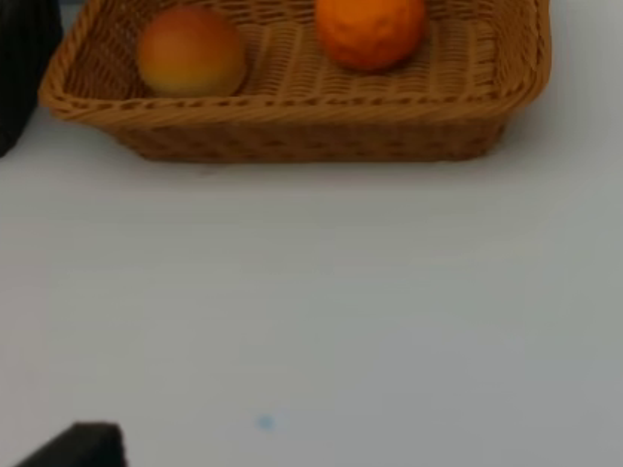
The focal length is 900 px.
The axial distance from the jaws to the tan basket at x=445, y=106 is 377 millimetres.
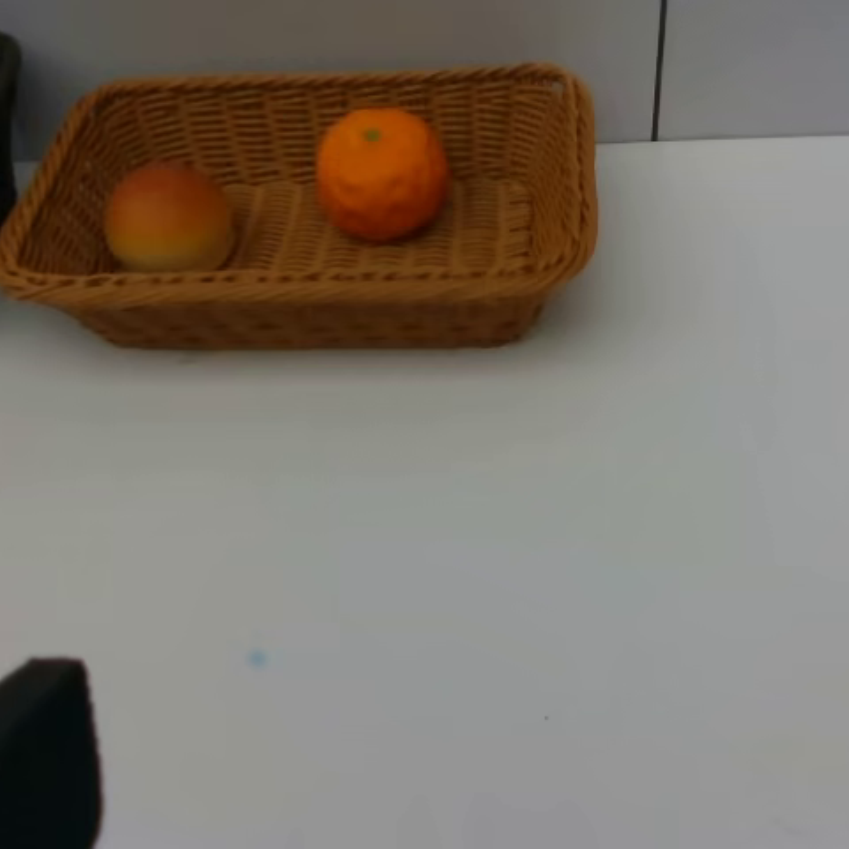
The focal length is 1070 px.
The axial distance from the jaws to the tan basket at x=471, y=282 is 377 millimetres.
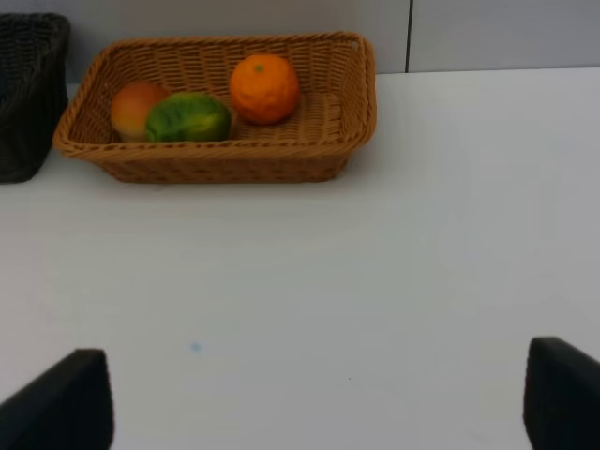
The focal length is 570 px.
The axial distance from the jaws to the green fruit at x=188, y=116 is 428 millimetres.
